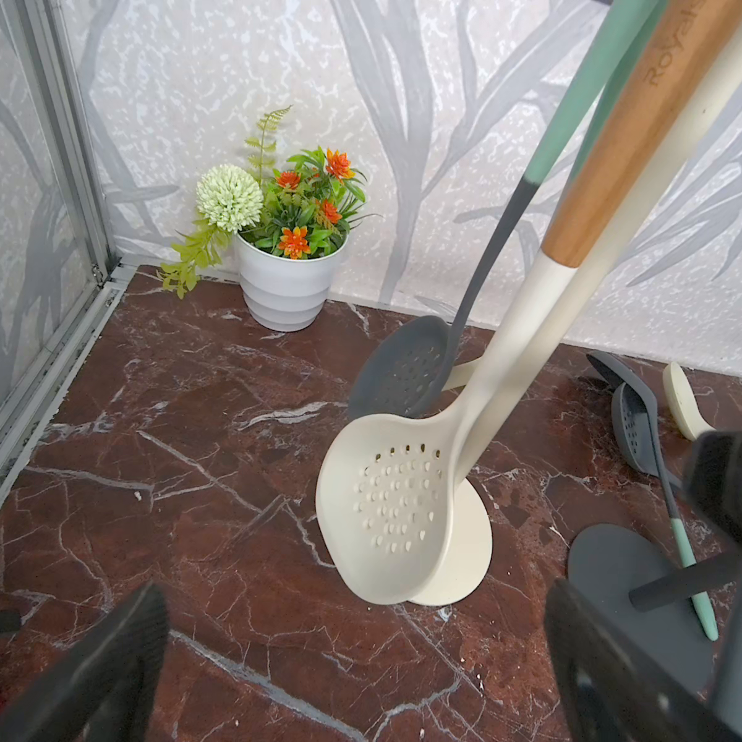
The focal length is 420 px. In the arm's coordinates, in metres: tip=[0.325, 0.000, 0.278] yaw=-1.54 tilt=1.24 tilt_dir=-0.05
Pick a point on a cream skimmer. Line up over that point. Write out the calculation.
Cream skimmer: pixel (384, 507)
Going straight down, the gripper lands at: (268, 732)
Gap right in the image ~ 0.052 m
Gap up in the image ~ 0.099 m
Image right, in the arm's axes = (cos(yaw), sin(yaw)) = (cos(-1.54), sin(-1.54)) = (0.031, -1.000)
Image up, in the arm's axes = (-sin(yaw), cos(yaw)) = (1.000, 0.031)
Move = gap right * image right + gap up * image up = 0.052 * (0.031, -1.000) + 0.099 * (1.000, 0.031) = (0.101, -0.049) m
Goal = tip + move = (0.325, 0.000) + (0.101, -0.049) = (0.426, -0.049) m
Distance to move = sqrt(0.101**2 + (-0.049)**2) = 0.112 m
Already lined up (within 0.02 m)? 0.112 >= 0.02, so no
